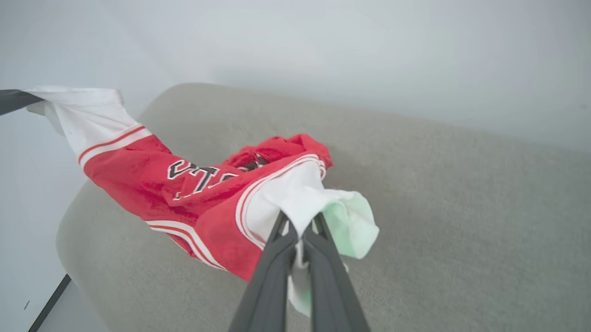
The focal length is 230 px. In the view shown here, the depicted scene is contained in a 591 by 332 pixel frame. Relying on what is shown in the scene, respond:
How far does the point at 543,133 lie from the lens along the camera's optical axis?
0.39 m

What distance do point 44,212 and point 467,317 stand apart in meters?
1.18

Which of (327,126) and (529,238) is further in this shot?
(327,126)

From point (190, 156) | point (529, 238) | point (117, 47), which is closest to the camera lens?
point (529, 238)

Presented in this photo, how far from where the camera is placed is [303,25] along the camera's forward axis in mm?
432

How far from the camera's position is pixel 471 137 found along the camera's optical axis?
0.32 meters

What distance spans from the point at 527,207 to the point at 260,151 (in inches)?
12.75

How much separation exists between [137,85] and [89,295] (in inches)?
27.16

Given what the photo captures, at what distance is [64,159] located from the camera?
761 mm

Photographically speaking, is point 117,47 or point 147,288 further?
point 117,47

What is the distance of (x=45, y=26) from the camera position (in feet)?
1.95

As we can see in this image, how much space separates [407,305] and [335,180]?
0.545ft

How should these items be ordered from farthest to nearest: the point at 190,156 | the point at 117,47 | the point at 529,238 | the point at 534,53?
the point at 117,47 > the point at 190,156 > the point at 534,53 > the point at 529,238

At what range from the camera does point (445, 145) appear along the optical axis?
0.32 meters

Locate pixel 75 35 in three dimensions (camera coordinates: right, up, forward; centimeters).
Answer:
(-65.2, 38.7, 65.4)

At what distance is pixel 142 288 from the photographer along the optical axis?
356mm

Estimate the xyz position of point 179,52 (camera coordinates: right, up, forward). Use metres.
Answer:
(-0.346, 0.340, 0.684)

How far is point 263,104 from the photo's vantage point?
47.5 centimetres

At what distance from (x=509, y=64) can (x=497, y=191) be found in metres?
0.21

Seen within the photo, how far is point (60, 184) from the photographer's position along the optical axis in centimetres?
77.8

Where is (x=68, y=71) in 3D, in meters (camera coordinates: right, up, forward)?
(-0.700, 0.292, 0.683)

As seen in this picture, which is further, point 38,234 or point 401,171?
point 38,234

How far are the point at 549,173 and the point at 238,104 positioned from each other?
0.51m
